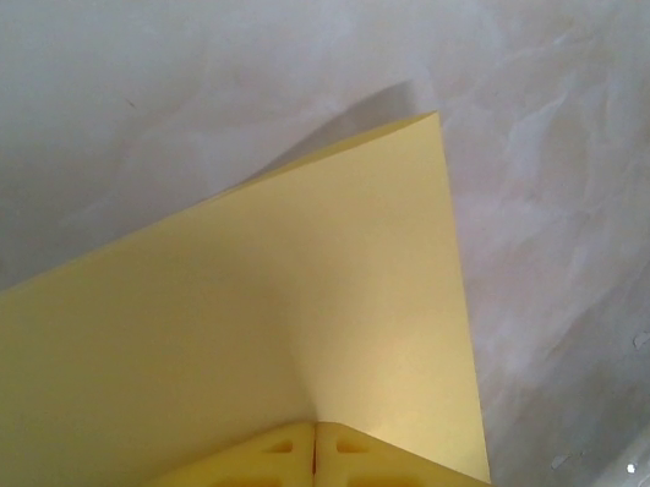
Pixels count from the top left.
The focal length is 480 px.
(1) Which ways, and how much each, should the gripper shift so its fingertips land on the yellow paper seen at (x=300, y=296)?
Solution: Left: 2 mm, then up: 32 mm, then forward: 2 mm
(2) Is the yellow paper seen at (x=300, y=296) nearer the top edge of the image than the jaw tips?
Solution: Yes
